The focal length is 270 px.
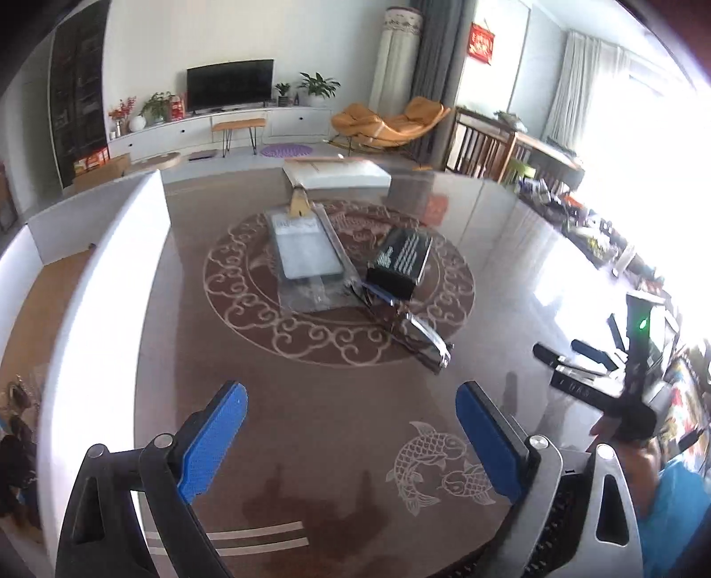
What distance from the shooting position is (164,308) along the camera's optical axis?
0.840ft

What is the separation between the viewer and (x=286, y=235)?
349 mm

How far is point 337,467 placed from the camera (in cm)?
18.2

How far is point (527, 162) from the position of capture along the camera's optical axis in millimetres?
2417

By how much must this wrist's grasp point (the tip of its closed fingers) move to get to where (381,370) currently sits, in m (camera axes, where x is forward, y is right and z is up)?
(0.115, 0.030, -0.022)

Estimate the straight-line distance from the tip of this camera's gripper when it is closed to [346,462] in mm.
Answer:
99

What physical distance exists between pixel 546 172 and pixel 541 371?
3.322m

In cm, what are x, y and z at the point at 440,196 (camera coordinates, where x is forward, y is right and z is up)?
(55.6, 20.6, 25.1)

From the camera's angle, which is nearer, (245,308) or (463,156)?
(245,308)

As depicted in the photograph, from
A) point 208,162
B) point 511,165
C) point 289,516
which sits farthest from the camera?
point 208,162

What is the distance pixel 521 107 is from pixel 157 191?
3396 mm

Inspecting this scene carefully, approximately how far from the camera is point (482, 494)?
0.559 ft

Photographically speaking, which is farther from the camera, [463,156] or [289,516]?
[463,156]

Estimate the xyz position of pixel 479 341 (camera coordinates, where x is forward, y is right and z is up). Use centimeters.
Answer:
(28.5, 14.9, -3.7)

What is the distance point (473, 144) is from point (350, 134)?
111.8 centimetres

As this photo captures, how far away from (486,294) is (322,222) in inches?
9.94

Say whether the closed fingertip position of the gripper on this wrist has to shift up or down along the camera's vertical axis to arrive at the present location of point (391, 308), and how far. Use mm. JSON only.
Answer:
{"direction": "up", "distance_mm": 34}

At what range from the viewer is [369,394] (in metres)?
0.228

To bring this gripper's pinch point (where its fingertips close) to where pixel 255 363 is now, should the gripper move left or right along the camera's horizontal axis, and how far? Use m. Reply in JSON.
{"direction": "left", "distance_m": 0.083}

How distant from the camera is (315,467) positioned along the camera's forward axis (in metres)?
0.179

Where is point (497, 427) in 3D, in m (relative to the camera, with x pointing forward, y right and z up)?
(0.072, 0.047, -0.038)

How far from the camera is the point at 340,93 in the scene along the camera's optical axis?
2.240 m

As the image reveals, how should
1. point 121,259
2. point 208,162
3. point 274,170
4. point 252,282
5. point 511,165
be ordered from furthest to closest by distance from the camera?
point 208,162 → point 511,165 → point 274,170 → point 252,282 → point 121,259

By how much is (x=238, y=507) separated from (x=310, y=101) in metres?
3.068

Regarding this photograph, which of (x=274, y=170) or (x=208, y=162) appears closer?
(x=274, y=170)

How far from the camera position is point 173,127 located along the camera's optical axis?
1824 millimetres

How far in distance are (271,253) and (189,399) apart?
20.7 centimetres
